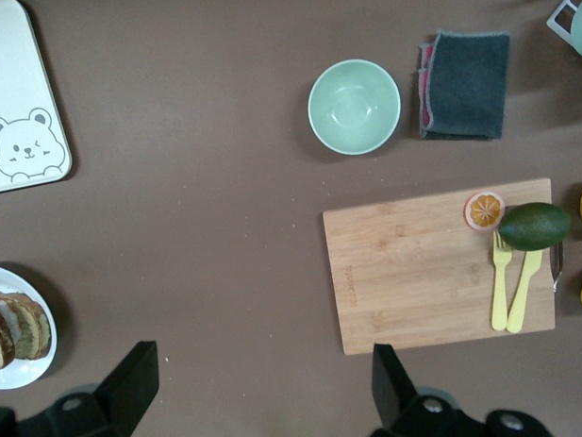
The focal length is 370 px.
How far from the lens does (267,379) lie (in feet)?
2.041

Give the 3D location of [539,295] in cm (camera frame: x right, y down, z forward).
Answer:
(37.6, 11.7, 54.6)

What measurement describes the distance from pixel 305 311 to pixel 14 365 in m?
0.511

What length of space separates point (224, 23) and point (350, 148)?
0.252 metres

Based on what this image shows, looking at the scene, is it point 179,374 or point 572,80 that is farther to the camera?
point 179,374

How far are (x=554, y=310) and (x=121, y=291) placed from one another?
688mm

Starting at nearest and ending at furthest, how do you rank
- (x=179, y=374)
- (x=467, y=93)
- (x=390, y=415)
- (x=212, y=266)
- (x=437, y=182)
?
1. (x=390, y=415)
2. (x=467, y=93)
3. (x=437, y=182)
4. (x=212, y=266)
5. (x=179, y=374)

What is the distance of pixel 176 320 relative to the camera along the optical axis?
611 mm

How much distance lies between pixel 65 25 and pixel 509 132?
25.98 inches

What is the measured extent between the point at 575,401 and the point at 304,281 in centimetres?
48.8

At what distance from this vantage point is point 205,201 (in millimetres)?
566

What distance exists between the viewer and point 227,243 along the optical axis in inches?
22.75

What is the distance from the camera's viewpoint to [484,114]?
494 millimetres

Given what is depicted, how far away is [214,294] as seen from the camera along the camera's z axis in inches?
23.48

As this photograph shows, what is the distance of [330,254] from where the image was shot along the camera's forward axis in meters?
0.555

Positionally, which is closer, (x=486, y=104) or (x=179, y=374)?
(x=486, y=104)

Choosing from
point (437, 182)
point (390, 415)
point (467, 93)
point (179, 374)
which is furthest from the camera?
point (179, 374)

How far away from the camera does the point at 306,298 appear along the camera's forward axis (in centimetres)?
58.7

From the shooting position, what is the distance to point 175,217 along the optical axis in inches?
22.64

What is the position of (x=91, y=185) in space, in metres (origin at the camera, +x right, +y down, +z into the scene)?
(-0.315, -0.052, 0.574)

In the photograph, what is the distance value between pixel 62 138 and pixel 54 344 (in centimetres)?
33.8

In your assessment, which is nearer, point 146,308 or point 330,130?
point 330,130

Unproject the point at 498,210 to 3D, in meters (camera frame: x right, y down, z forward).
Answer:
(0.298, -0.011, 0.520)
